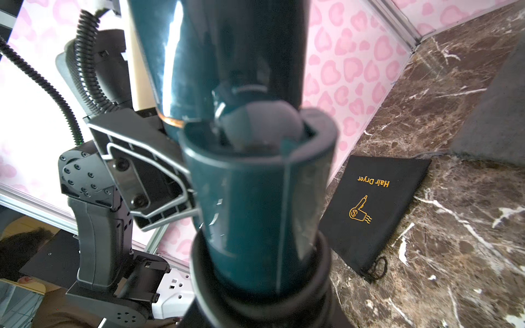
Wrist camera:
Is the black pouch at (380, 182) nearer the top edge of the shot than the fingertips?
Yes.

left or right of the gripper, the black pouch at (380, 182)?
Right.

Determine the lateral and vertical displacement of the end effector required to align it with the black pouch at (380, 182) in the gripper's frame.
Right 27.6 cm, down 13.9 cm.

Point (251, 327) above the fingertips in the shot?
No.

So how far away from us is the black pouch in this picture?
~42.9 cm.

